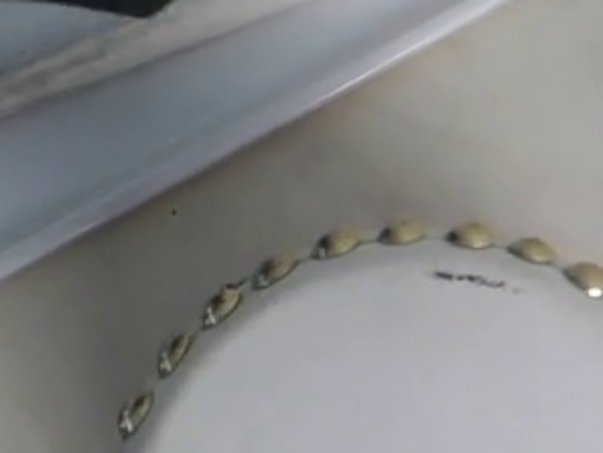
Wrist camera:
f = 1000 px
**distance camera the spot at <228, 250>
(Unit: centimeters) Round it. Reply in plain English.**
The range from the camera to the spot at <228, 250> is 31 cm.

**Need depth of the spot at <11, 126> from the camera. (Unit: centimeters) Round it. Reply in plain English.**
The estimated depth of the spot at <11, 126> from the camera is 33 cm.

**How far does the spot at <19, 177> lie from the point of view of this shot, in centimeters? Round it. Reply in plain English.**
Seen from the camera, the spot at <19, 177> lies at a depth of 33 cm.

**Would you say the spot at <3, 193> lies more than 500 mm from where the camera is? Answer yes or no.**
no

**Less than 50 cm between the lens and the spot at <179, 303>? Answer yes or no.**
yes

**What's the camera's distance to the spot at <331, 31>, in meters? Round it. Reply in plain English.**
The depth of the spot at <331, 31> is 0.33 m.

